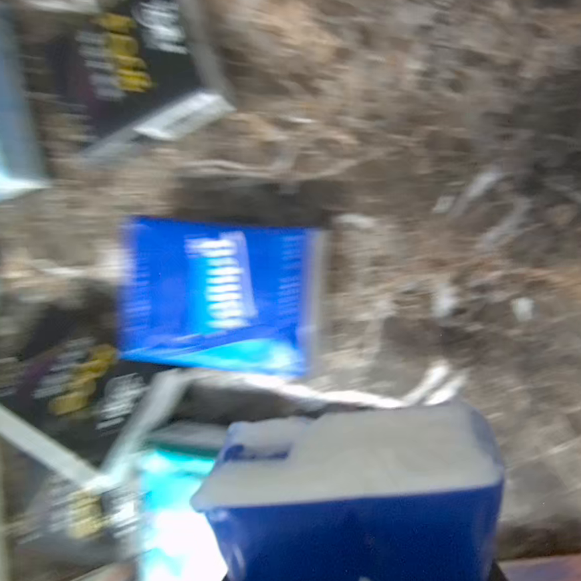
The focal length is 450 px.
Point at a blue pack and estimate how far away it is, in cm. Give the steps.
Pixel: (351, 516)
Edge pixels: (219, 547), (494, 547)
Span in the image = 494 − 219 = 275 px
Actual span ≈ 3.9 cm
Depth = focal length × actual span / span in the image = 450 × 3.9 / 275 = 6.4 cm
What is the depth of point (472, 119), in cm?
17.3
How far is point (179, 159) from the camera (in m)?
0.193
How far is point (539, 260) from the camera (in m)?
0.175
